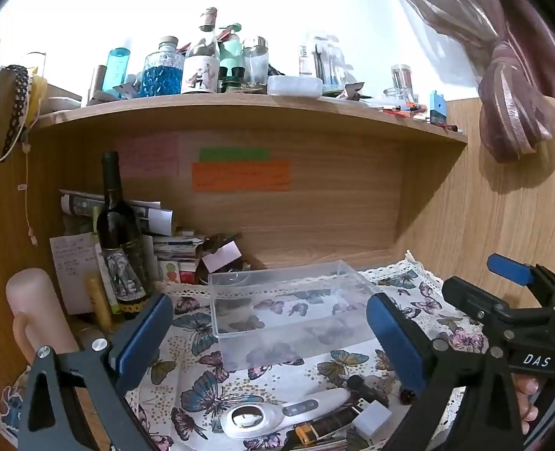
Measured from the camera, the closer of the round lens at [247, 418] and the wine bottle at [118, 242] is the round lens.
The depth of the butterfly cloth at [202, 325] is 0.337 m.
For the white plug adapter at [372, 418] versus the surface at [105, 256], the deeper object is the surface at [105, 256].
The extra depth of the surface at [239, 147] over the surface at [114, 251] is 0.189 m.
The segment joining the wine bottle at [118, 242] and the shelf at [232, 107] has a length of 0.232 m.
